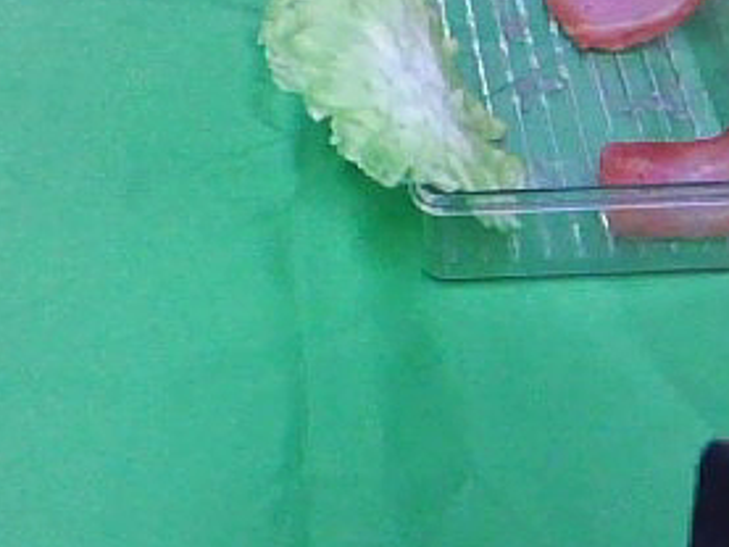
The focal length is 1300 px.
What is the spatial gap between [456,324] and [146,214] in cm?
12.0

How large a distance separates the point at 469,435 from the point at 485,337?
38 mm

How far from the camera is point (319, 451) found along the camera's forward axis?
0.41 m

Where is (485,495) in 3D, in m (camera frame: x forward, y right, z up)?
(0.401, 0.037, -0.067)

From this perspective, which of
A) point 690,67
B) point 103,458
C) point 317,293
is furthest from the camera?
point 690,67

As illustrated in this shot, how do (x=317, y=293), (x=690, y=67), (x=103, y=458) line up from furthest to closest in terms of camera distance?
(x=690, y=67)
(x=317, y=293)
(x=103, y=458)

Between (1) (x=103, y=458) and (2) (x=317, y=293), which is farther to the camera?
(2) (x=317, y=293)

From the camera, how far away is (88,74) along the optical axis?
511mm

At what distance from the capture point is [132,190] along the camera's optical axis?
0.47 meters

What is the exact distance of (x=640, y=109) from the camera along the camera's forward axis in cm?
50.4

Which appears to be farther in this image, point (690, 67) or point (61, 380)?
point (690, 67)

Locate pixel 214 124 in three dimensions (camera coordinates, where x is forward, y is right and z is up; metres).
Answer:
(0.496, -0.058, 0.057)

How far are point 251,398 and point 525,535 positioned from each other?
0.313 ft

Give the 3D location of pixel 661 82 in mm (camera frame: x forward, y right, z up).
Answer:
(514, 117, 75)

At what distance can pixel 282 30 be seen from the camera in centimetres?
42.2

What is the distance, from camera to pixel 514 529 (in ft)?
1.29

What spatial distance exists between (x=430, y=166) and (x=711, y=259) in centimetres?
10.8

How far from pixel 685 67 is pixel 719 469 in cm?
42.7

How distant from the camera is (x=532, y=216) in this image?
431 mm

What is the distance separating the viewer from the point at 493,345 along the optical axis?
43.5 cm

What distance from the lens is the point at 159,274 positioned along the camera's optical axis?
44.9 centimetres

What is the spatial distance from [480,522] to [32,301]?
16.8 cm
